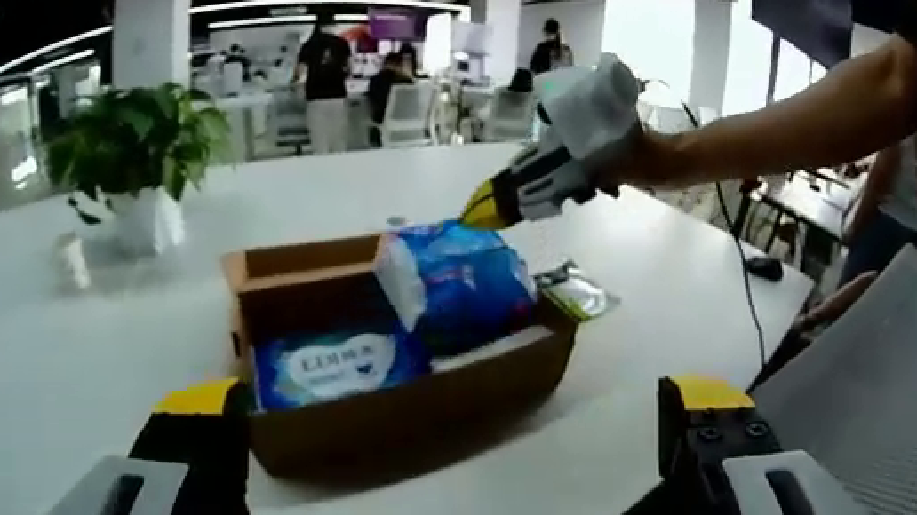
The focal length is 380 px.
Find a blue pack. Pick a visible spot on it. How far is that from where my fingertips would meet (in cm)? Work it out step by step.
Where the fingertips would meet: at (447, 363), depth ≈ 12.4 cm
Blue pack: at (461, 290), depth ≈ 30.5 cm
Ahead = object depth - fingertip depth = 30.5 - 12.4 = 18.1 cm
Right of the fingertips ≈ 0.8 cm
Down from the fingertips ≈ 0.8 cm
Distance = √(ahead² + right² + down²) = √(18.1² + 0.8² + 0.8²) = 18.1 cm
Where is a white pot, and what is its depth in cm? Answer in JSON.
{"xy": [148, 219], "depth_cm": 48.5}
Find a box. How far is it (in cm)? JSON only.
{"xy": [318, 286], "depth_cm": 35.6}
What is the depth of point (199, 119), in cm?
53.7
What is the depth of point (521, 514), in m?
0.221
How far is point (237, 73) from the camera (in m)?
4.563
